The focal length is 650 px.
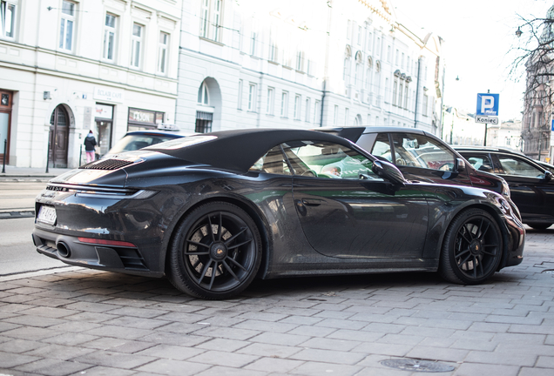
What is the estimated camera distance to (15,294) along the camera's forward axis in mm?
4797

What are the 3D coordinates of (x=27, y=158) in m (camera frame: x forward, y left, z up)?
(24.16, 9.34, 1.09)

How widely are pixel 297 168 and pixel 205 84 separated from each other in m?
30.0

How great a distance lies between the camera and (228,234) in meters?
4.87

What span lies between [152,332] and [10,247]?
407cm

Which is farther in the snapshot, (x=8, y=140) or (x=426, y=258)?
(x=8, y=140)

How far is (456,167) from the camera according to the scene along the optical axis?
8805 millimetres

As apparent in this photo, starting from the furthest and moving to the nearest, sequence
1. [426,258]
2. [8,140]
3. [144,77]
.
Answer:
[144,77] > [8,140] > [426,258]

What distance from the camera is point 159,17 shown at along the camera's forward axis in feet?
99.7

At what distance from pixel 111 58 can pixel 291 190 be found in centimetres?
2467

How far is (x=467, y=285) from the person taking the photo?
602cm

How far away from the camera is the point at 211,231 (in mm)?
4762

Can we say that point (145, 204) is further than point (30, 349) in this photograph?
Yes

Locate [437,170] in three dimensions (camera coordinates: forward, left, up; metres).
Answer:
(8.75, -2.18, 0.24)

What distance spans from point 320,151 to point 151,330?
7.43 ft

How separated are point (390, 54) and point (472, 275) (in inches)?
2430

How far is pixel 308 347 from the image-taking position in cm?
370

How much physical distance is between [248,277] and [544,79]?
756 inches

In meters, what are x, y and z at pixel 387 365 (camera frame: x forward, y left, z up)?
(3.38, -0.58, -0.93)

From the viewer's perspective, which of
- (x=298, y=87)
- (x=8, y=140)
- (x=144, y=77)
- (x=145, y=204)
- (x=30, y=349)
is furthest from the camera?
(x=298, y=87)

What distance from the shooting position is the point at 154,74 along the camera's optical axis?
3003cm

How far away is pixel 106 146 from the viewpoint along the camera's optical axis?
28.1 m

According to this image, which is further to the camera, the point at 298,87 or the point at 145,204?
the point at 298,87
